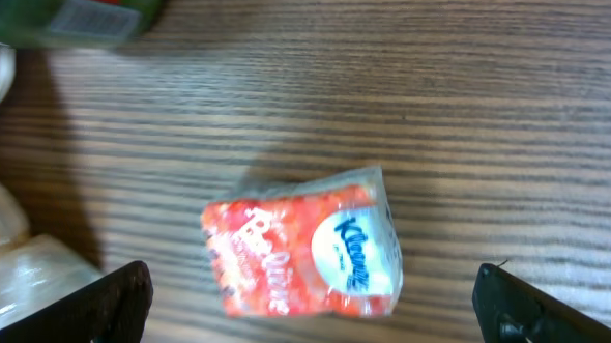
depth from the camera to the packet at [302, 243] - 11 cm.
